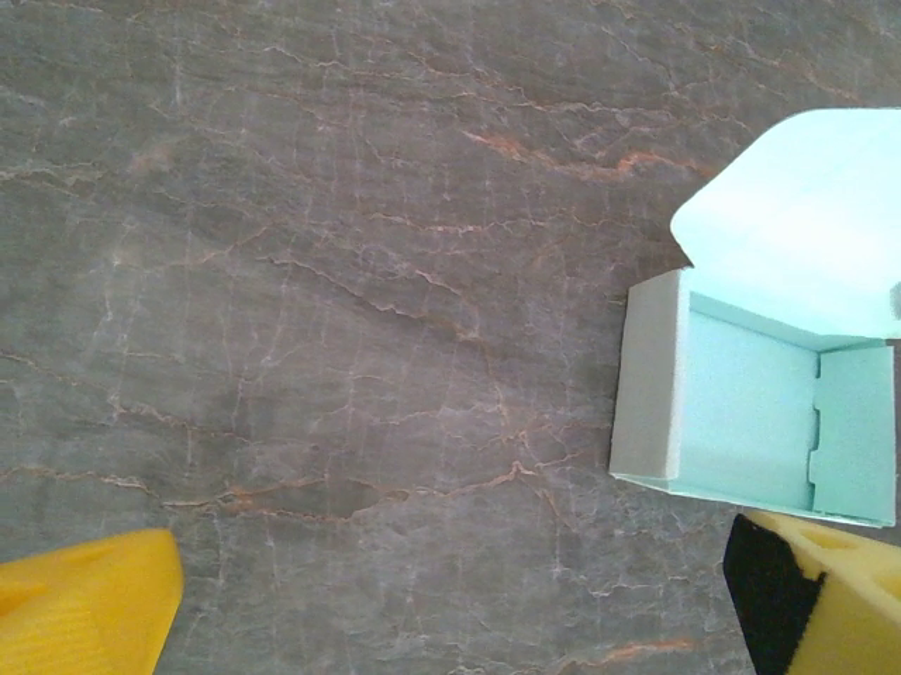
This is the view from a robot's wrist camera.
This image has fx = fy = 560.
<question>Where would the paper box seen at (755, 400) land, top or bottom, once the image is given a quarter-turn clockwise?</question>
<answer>bottom</answer>
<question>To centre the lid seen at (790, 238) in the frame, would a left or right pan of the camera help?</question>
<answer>right</answer>
